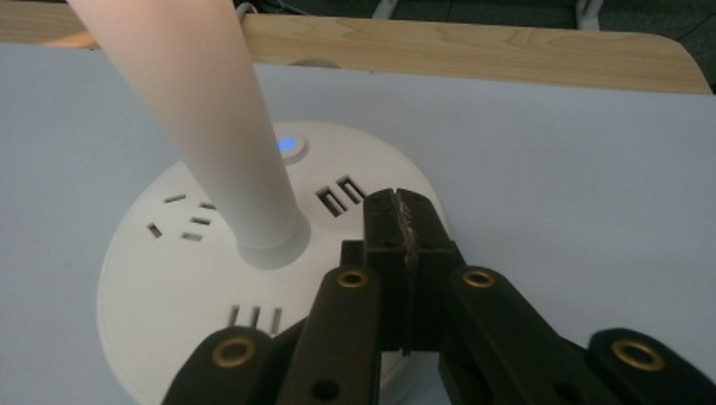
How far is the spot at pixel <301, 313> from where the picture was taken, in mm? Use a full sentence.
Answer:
The camera sees the spot at pixel <301, 313> at a depth of 106 mm.
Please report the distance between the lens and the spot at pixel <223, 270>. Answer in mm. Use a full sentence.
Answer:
The spot at pixel <223, 270> appears at a camera distance of 115 mm.
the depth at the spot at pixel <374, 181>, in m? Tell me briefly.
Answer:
The spot at pixel <374, 181> sits 0.133 m from the camera.
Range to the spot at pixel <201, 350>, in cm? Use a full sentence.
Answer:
The spot at pixel <201, 350> is at a depth of 5.7 cm.
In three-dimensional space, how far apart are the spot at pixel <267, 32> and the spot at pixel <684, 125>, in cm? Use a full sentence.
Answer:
The segment joining the spot at pixel <267, 32> and the spot at pixel <684, 125> has a length of 27.7 cm.
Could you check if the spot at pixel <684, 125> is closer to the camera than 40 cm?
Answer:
Yes.
